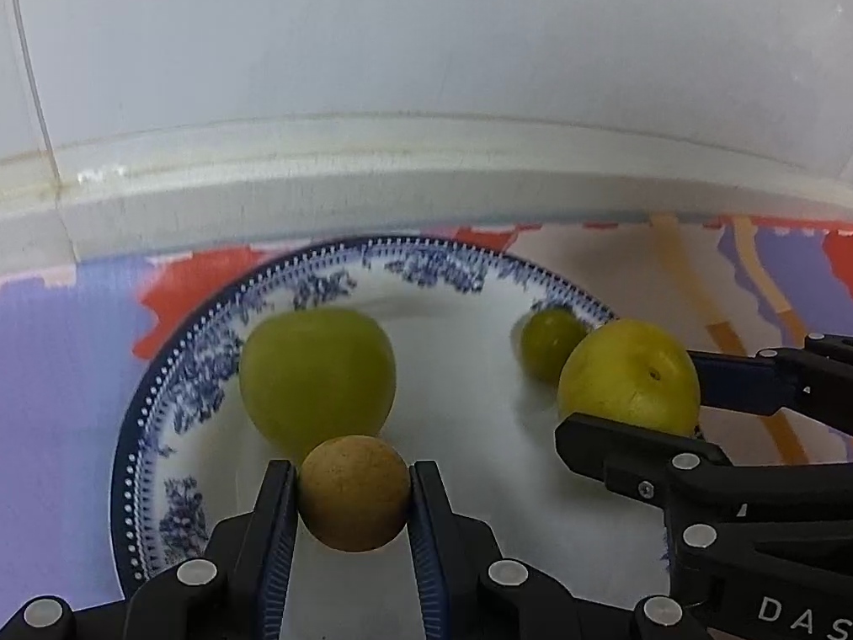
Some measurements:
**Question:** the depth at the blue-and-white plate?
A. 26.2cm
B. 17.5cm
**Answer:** B.

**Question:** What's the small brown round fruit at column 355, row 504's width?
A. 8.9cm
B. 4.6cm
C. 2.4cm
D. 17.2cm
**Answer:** C.

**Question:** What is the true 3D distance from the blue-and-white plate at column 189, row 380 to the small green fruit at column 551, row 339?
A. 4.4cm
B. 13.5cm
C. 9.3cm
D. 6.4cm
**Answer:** B.

